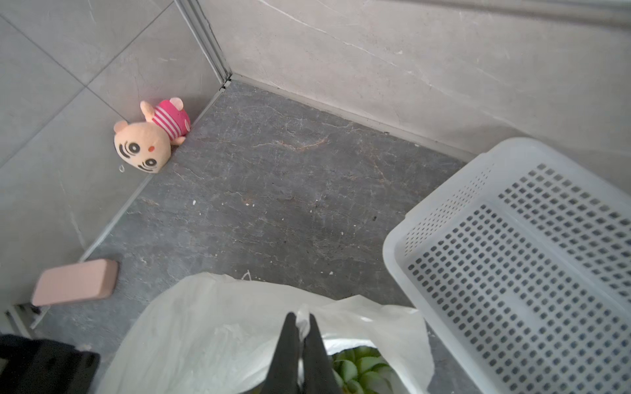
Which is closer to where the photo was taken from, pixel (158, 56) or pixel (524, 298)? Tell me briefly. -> Pixel (524, 298), it seems.
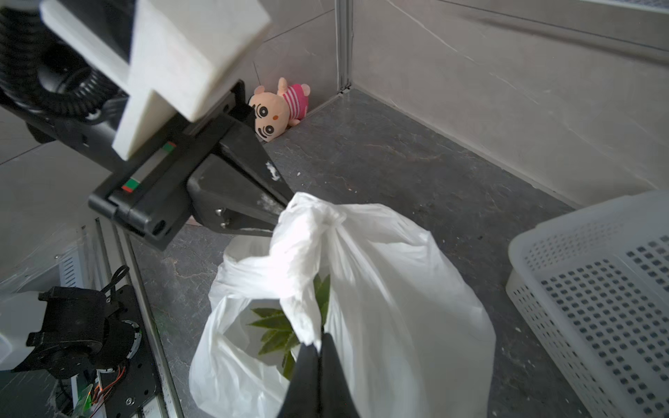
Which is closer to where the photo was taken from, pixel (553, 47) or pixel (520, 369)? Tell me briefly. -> Pixel (520, 369), it seems.
